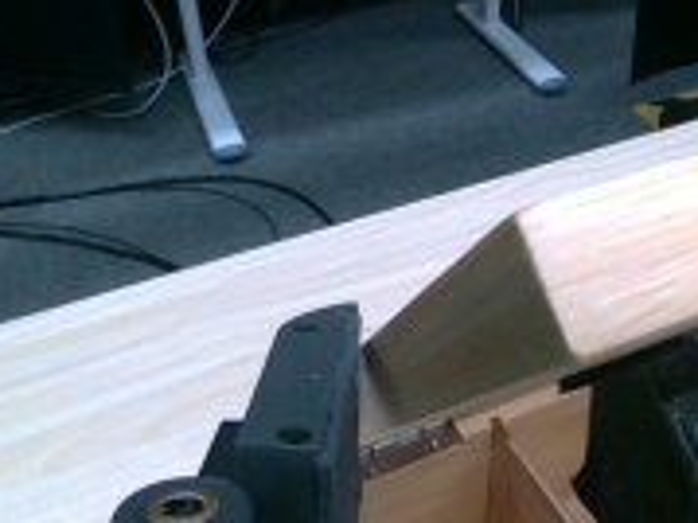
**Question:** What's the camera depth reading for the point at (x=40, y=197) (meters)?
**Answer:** ~1.76 m

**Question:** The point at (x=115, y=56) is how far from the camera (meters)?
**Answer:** ~1.95 m

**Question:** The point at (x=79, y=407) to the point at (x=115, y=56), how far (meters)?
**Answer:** ~1.67 m

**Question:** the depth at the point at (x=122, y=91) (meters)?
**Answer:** ~2.09 m

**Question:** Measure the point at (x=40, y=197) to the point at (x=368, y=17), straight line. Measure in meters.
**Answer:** ~1.07 m

